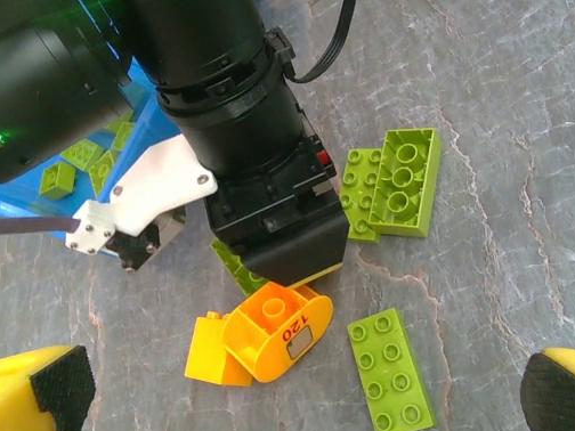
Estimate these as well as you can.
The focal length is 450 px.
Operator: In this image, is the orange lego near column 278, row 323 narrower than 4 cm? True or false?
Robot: false
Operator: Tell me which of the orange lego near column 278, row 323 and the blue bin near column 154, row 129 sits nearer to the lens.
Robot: the orange lego
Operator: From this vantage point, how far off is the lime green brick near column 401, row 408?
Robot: 23 cm
